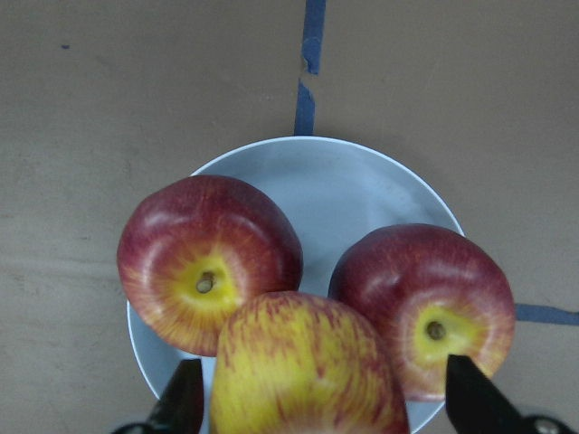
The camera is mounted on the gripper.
[request] The pale blue-grey plate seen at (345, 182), relative to the gripper: left side or right side?
[reply] right
[request] How far ahead along the tool axis is the pale blue-grey plate from the TCP? Report lengths in millimeters.
[reply] 65mm
[request] Please say distance from gripper finger tip until the yellow-streaked apple. Report lengths in millimeters.
[reply] 49mm
